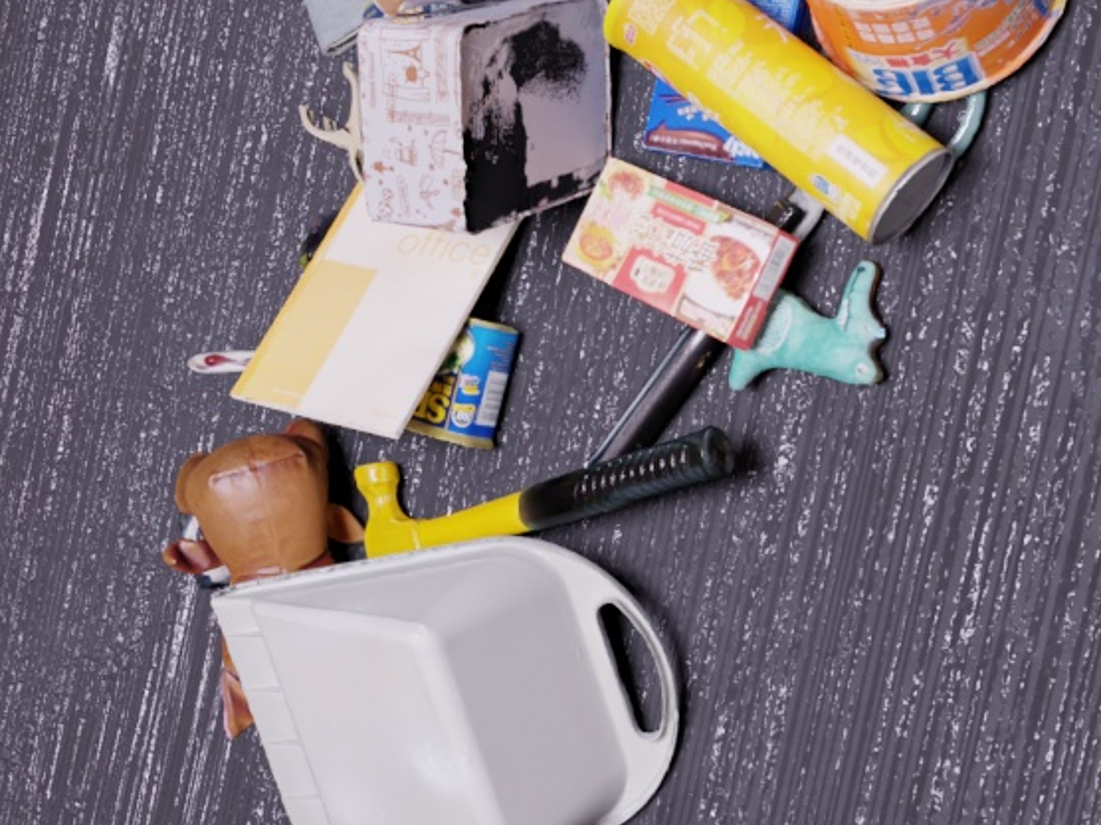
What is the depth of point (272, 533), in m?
1.192
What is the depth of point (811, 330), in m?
1.069
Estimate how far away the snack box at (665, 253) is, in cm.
112.3
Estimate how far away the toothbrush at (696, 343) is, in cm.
112.6
